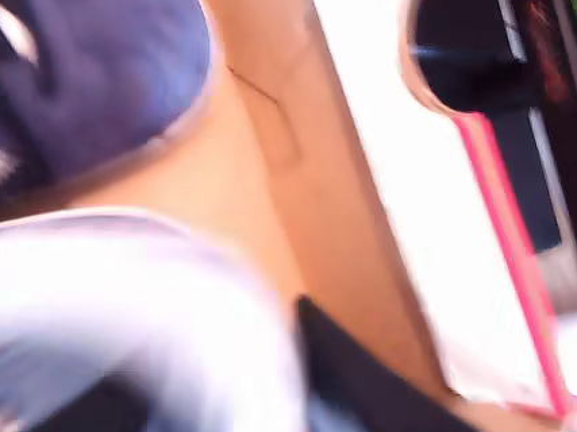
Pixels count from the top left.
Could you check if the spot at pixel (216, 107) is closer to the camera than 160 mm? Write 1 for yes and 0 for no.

0

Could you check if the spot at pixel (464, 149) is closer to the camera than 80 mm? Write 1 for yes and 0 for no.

0

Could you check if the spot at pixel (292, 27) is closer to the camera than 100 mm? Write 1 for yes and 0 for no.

0

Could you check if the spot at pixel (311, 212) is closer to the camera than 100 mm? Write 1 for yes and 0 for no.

0

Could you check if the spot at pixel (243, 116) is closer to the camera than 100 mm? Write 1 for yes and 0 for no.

0

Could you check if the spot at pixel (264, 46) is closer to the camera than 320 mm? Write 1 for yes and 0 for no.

1

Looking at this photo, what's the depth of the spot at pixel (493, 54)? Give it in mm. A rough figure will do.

206 mm

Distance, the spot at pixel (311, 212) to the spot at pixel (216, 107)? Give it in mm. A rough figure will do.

60 mm

